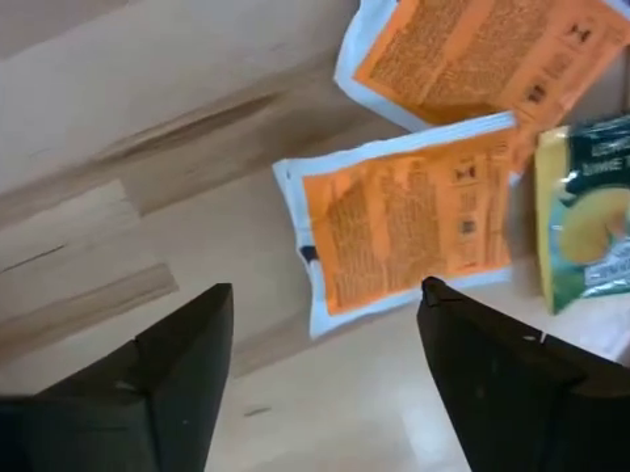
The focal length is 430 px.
Question: Along the viewing direction, how far away is the orange sachet seen at x=408, y=216?
Answer: Around 14.4 centimeters

Question: What is the green-and-yellow sachet seen at x=612, y=202's position relative to the fingertips, in the tool frame?
Answer: 10.4 centimeters to the right; 1.2 centimeters up; 5.0 centimeters forward

Question: Exercise: find the lateral displacement from the fingertips to the orange sachet seen at x=408, y=216.
Answer: 2.8 centimeters to the right

Question: Determine the vertical component, in the gripper camera image, of the orange sachet seen at x=408, y=216's offset from the gripper's pointing line.
Answer: 1.0 centimeters up

